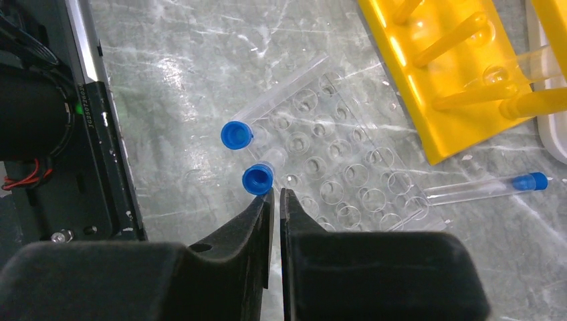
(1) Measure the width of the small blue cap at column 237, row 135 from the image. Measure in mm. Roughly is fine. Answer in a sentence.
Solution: The estimated width of the small blue cap at column 237, row 135 is 14 millimetres.
